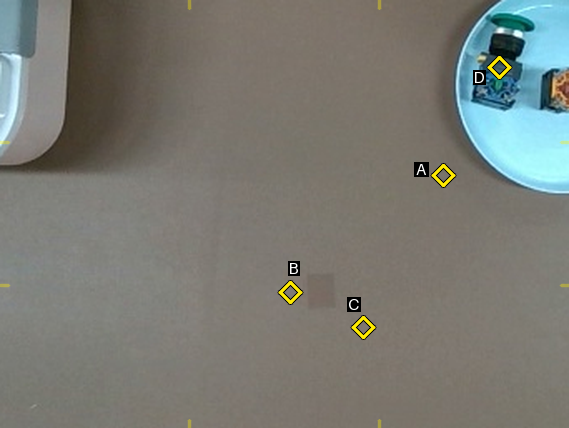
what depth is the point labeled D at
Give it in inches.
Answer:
20.6
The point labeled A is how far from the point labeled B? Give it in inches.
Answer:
6.6
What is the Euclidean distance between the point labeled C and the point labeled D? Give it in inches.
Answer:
9.9
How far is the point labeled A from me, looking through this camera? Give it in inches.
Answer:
22.0
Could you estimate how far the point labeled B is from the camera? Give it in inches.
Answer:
22.4
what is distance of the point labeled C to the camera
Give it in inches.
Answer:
22.2
